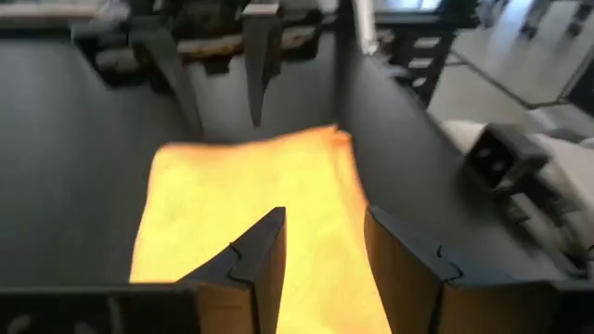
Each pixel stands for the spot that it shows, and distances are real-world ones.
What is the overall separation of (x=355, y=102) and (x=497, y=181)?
0.612 ft

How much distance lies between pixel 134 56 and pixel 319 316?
213 millimetres

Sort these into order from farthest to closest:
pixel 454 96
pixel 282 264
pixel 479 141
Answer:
1. pixel 454 96
2. pixel 479 141
3. pixel 282 264

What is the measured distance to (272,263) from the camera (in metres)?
0.076

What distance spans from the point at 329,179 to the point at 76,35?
8.39 inches

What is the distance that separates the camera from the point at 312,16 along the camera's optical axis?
23.0 cm

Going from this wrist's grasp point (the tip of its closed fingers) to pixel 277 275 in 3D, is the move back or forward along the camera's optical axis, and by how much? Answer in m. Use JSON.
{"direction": "back", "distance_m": 0.024}

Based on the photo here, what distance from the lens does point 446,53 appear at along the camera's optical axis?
2.035 feet

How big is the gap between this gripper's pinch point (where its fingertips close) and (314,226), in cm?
12.1

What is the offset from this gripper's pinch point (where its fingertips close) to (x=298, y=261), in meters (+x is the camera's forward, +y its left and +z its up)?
(0.096, 0.011, -0.043)

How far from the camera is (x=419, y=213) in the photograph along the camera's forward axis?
0.792 ft

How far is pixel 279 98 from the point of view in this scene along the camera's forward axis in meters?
0.374

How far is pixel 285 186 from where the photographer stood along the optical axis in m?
0.259

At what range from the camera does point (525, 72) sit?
237.2 centimetres

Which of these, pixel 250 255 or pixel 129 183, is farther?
pixel 129 183

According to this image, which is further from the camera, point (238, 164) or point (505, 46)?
point (505, 46)

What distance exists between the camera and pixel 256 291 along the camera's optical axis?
0.202ft

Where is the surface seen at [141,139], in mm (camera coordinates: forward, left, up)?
(303, 160, 31)

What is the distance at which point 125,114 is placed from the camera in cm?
33.7

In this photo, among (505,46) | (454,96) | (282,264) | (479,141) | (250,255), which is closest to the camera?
(250,255)

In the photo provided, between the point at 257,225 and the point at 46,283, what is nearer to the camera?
the point at 257,225

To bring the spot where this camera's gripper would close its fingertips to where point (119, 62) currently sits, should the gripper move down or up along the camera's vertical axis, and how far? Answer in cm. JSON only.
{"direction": "up", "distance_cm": 9.7}

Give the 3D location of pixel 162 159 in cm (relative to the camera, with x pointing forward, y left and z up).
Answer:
(27.8, 12.7, 1.1)

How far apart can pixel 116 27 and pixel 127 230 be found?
0.145 m

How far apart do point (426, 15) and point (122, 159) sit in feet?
2.008

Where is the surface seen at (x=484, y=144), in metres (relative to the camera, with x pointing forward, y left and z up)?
(0.246, -0.152, 0.022)

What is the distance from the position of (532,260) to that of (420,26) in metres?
0.510
